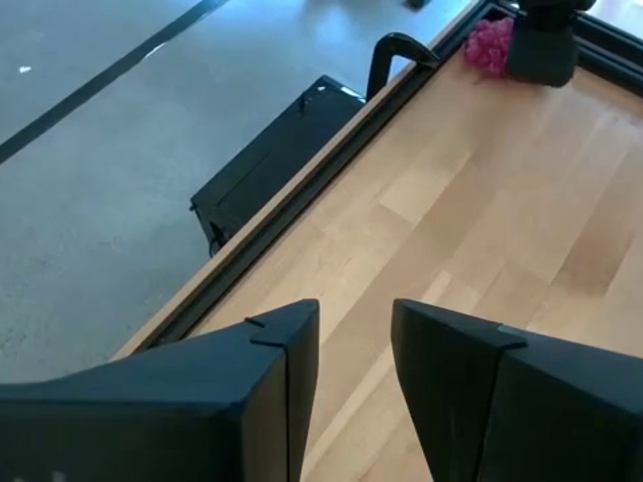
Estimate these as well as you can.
**Question:** Which would the camera see as farther away: the surface at <634, 422> or the surface at <34, 55>?
**Answer:** The surface at <34, 55> is farther.

**Question:** Which would the camera see as farther away: the surface at <567, 178> or the surface at <233, 52>?
**Answer:** The surface at <233, 52> is farther.

**Question:** Depth to the surface at <344, 34>, please. Give it in feet.
**Answer:** Depth: 6.1 ft.

**Question:** I want to know how far the surface at <82, 39> is from the camera. Give it in feet.
**Answer:** Roughly 5.8 ft from the viewpoint.

